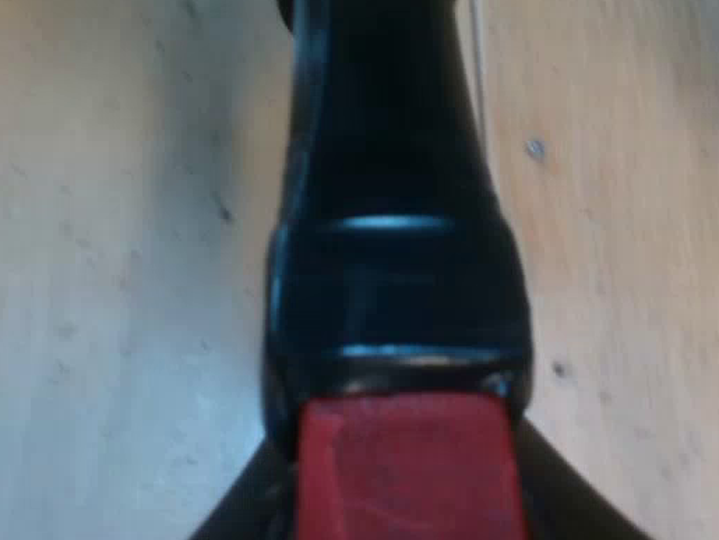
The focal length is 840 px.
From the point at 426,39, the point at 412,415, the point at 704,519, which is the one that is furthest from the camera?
the point at 704,519

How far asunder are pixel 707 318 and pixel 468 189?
0.182m

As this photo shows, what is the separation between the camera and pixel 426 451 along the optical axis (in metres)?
0.082

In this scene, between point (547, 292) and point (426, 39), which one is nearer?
point (426, 39)

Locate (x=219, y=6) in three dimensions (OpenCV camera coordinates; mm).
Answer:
(-45, -86, 278)

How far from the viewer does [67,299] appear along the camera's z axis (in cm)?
24.4

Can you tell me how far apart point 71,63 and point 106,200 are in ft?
0.158

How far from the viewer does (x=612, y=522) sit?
0.086 metres

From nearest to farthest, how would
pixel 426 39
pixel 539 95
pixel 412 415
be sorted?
1. pixel 412 415
2. pixel 426 39
3. pixel 539 95

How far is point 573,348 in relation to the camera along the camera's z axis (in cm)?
24.9

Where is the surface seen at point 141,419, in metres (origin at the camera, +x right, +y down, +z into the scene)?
(-0.060, 0.041, 0.234)

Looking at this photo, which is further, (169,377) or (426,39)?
(169,377)

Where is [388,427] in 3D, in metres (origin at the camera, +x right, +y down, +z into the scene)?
(0.003, 0.016, 0.083)

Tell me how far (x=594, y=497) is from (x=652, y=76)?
0.220 m

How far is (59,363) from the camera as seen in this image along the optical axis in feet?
0.780

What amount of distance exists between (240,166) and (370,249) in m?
0.175

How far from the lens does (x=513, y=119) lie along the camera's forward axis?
0.272 meters

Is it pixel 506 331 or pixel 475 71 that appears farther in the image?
pixel 475 71

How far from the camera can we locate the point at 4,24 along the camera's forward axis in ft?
0.887

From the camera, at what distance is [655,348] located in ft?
0.824

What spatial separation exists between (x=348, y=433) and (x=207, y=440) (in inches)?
6.29

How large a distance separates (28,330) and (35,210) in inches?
1.44

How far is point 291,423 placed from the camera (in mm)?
87
